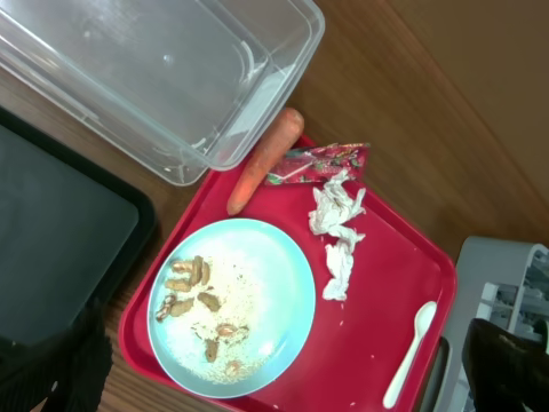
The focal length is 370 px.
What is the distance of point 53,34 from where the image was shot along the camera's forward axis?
33.9 cm

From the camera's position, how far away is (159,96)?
14.90 inches

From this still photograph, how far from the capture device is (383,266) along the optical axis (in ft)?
1.644

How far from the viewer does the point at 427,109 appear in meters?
0.552

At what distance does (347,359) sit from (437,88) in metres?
0.421

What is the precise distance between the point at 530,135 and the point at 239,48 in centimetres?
49.1

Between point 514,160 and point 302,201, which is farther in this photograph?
point 514,160

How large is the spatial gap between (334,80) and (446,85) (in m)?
0.217

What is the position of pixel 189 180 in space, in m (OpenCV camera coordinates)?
(-0.087, -0.026, 0.384)

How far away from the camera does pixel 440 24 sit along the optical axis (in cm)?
50.5

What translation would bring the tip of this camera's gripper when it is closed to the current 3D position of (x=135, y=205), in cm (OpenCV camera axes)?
(-13.5, -3.5, 26.6)

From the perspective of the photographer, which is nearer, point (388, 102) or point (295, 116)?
point (295, 116)

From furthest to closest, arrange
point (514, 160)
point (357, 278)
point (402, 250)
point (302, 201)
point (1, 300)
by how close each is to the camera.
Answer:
point (514, 160) > point (402, 250) > point (357, 278) > point (302, 201) > point (1, 300)

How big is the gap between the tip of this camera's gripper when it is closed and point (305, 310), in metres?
0.343

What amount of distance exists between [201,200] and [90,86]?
0.482 feet

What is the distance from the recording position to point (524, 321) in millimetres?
577

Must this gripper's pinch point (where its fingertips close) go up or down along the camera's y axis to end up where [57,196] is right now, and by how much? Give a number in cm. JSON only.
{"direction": "up", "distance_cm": 4.3}

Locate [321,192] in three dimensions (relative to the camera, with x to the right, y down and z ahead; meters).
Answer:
(0.058, -0.016, 0.449)

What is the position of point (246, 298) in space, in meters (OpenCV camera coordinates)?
(-0.030, 0.099, 0.402)

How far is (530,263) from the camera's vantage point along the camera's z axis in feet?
1.718

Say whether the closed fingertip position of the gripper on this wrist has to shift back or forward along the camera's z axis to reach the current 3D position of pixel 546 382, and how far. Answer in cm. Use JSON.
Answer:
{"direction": "back", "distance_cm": 3.1}

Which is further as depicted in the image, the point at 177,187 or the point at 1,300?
the point at 177,187

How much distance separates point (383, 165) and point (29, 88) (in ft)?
1.348

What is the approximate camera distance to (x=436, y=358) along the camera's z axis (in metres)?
0.527

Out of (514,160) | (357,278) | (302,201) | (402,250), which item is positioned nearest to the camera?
(302,201)

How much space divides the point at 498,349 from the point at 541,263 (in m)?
0.564

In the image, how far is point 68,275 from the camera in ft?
1.091
